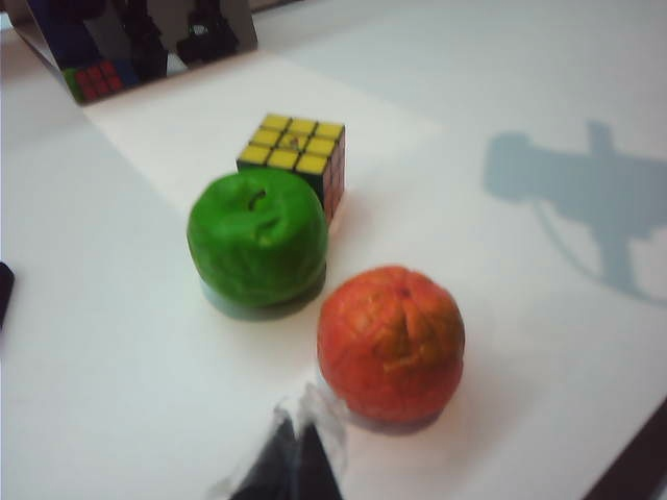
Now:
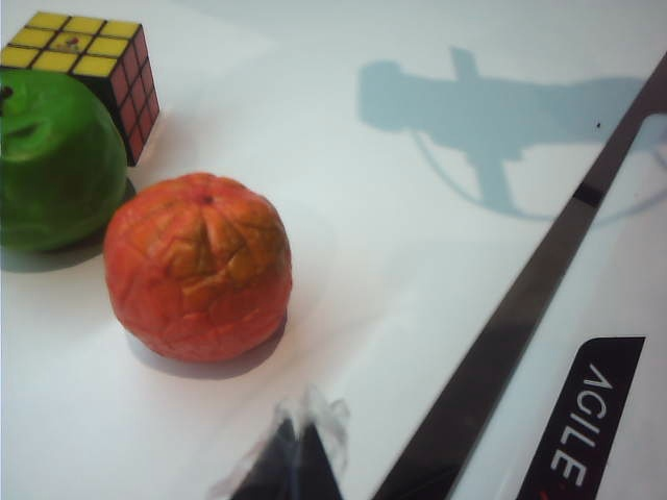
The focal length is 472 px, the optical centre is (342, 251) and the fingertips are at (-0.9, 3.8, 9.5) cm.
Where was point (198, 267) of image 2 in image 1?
[398, 350]
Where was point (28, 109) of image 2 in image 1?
[272, 206]
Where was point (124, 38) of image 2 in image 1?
[332, 138]
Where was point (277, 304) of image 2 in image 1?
[453, 384]
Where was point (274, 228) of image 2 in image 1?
[457, 322]
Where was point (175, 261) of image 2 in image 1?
[381, 344]
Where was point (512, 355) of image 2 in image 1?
out of view
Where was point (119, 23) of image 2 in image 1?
[328, 125]
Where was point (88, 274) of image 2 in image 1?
[293, 328]
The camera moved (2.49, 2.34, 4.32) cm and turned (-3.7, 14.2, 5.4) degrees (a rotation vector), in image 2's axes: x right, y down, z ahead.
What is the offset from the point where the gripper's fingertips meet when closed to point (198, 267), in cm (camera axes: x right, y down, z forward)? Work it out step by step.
Same point in image 1: (398, 350)
Lens distortion: small
Without the rotation = (398, 350) rotated by (3.7, -14.2, -5.4) degrees = (288, 318)
Shift in x = 288 - 198 = 90 px
Pixels from centre = 288 - 342 = -54 px
Depth = (focal length * move right - pixels from centre * move ahead) / shift = (472 * 2.49 - (-54) * 4.32) / 90 = (1175.28 - (-233.28)) / 90 = 1408.56 / 90 = 15.7 cm
Right of the camera = (x - centre x) * depth / focal length = (198 - 342) * 15.7 / 472 = -4.8 cm
Down from the camera = (y - centre y) * depth / focal length = (267 - 251) * 15.7 / 472 = 0.5 cm
Offset = (right, down, depth) - fingertips = (-4.8, 0.5, 15.7) - (-0.9, 3.8, 9.5) = (-3.9, -3.3, 6.2) cm
Would the fingertips close on that exact spot? no
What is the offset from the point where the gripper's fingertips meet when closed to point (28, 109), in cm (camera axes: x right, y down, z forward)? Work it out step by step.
Same point in image 1: (272, 206)
Lens distortion: small
Without the rotation = (272, 206) rotated by (3.7, -14.2, -5.4) degrees = (138, 184)
Shift in x = 138 - 28 = 110 px
Pixels from centre = 138 - 342 = -204 px
Depth = (focal length * move right - pixels from centre * move ahead) / shift = (472 * 2.49 - (-204) * 4.32) / 110 = (1175.28 - (-881.28)) / 110 = 2056.56 / 110 = 18.7 cm
Right of the camera = (x - centre x) * depth / focal length = (28 - 342) * 18.7 / 472 = -12.4 cm
Down from the camera = (y - centre y) * depth / focal length = (109 - 251) * 18.7 / 472 = -5.6 cm
Offset = (right, down, depth) - fingertips = (-12.4, -5.6, 18.7) - (-0.9, 3.8, 9.5) = (-11.5, -9.4, 9.2) cm
Would the fingertips close on that exact spot? no
